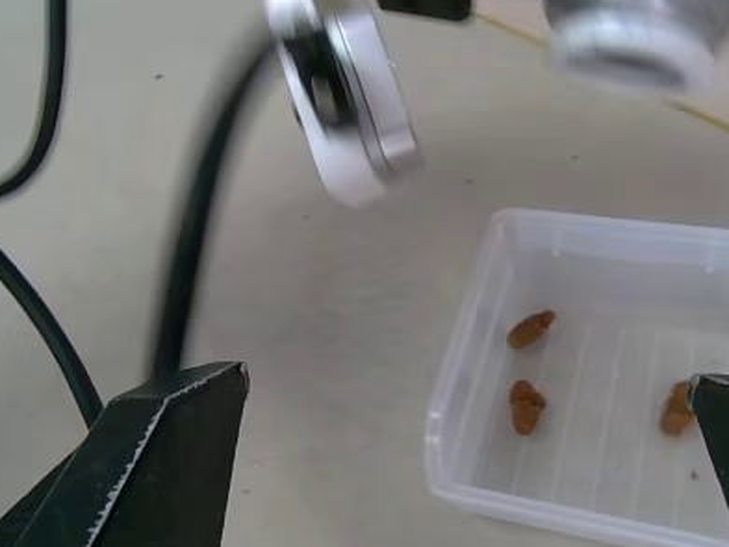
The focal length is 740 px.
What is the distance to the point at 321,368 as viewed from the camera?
0.281 meters

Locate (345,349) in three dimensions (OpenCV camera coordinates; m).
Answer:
(-0.007, 0.030, 0.285)

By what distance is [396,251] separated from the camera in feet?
1.023

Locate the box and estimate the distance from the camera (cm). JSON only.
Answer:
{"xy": [614, 375], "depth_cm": 25.5}

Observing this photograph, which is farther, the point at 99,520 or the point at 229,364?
the point at 229,364

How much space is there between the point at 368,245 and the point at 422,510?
0.121 metres

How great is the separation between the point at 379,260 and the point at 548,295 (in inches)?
2.84

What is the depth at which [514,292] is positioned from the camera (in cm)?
28.7

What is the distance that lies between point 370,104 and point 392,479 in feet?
0.458

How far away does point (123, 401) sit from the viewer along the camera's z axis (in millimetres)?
78

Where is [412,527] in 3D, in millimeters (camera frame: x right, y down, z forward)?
(16, 83, 233)

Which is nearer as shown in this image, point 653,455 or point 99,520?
point 99,520

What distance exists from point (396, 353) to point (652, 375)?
0.308 ft

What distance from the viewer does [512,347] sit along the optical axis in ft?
0.890

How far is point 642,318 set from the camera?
0.268 m

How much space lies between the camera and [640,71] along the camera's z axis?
154 mm

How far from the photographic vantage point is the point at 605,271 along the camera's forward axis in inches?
11.22

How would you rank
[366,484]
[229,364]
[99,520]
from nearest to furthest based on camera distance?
[99,520], [229,364], [366,484]
